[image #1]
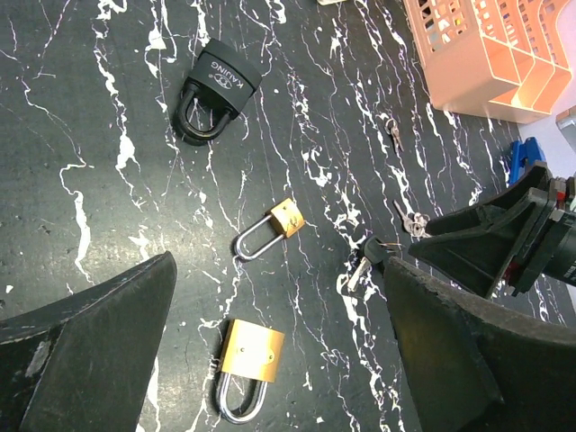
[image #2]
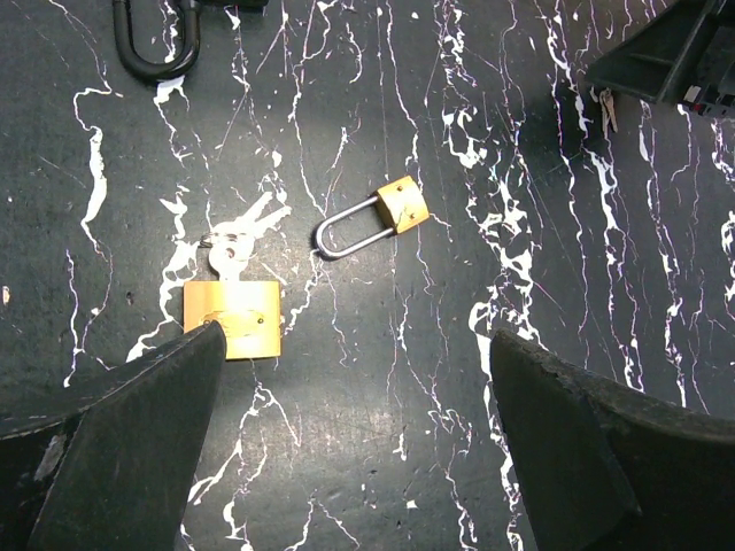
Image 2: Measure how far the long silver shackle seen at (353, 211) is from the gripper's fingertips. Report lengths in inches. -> 5.1
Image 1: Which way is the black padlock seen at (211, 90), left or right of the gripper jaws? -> left
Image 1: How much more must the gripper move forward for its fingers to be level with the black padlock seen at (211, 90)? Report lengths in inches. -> 7.5
